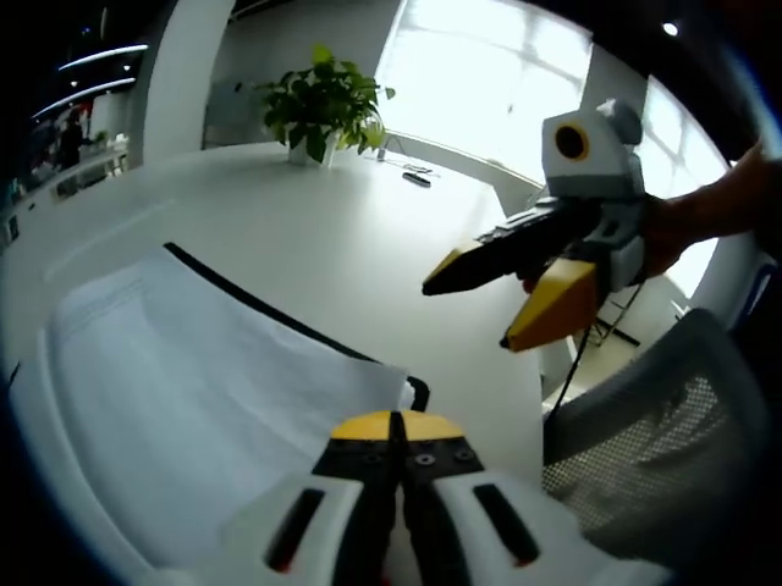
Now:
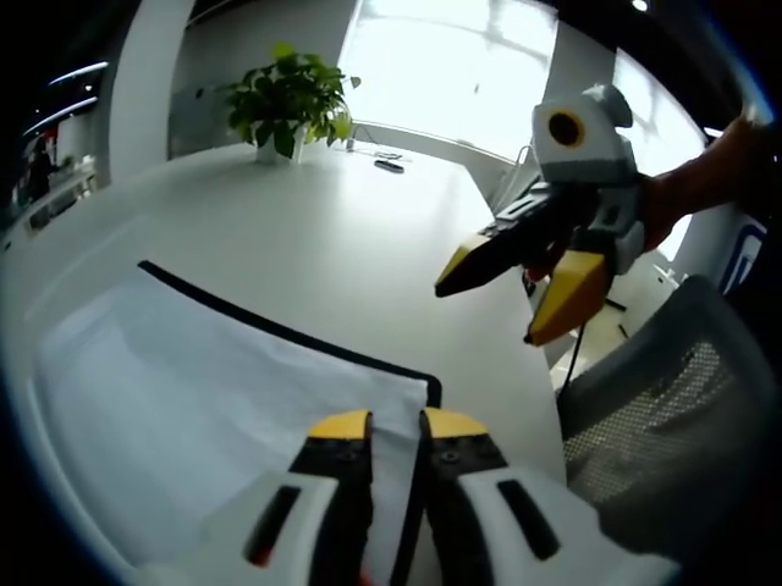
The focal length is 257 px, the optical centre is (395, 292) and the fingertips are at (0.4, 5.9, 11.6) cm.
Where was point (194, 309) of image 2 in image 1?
[213, 293]
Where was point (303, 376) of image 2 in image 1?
[308, 367]
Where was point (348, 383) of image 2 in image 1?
[345, 379]
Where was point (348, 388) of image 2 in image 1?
[346, 384]
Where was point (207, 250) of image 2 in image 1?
[231, 241]
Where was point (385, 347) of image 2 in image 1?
[386, 350]
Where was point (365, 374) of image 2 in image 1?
[359, 371]
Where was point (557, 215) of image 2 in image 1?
[559, 229]
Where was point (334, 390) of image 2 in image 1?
[334, 383]
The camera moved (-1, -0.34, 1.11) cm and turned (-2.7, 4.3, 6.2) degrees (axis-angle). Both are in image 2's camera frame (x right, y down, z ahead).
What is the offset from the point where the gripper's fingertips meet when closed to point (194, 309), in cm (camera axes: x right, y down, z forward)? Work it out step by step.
Same point in image 1: (213, 293)
Lens distortion: too large to triangulate
Estimated depth ≈ 14.8 cm
Right of the camera ≈ -14.9 cm
Down from the camera ≈ 1.2 cm
From the fingertips = (right, down, depth) − fingertips = (-14.9, 1.2, 14.8) − (0.4, 5.9, 11.6) = (-15.3, -4.7, 3.2) cm
Between the fingers? no
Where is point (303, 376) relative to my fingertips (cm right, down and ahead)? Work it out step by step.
Same point in image 1: (308, 367)
Lens distortion: too large to triangulate
Estimated depth ≈ 13.3 cm
Right of the camera ≈ -5.2 cm
Down from the camera ≈ 4.7 cm
From the fingertips = (right, down, depth) − fingertips = (-5.2, 4.7, 13.3) − (0.4, 5.9, 11.6) = (-5.6, -1.2, 1.7) cm
Between the fingers? no
